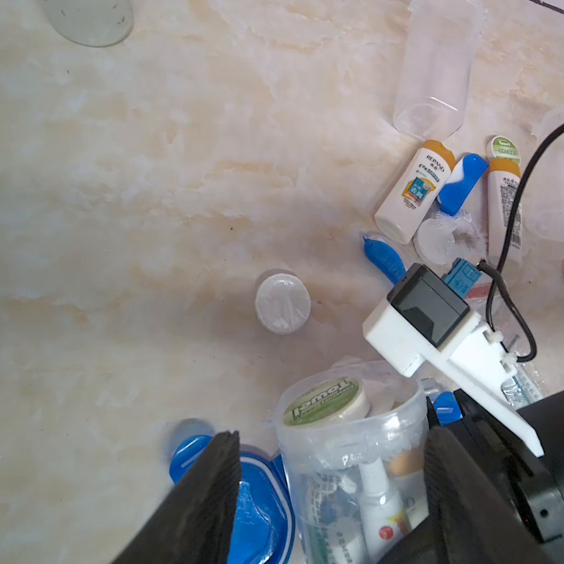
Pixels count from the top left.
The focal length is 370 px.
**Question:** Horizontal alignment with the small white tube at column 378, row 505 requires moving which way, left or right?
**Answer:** right

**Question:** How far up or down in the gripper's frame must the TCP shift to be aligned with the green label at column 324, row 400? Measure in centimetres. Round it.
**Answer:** 6 down

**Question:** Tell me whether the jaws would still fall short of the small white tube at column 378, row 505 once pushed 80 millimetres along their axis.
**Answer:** No

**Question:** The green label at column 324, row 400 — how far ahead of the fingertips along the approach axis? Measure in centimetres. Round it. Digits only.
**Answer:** 7

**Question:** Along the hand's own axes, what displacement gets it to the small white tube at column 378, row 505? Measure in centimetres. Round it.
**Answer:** 2 to the right, 8 down, 3 forward

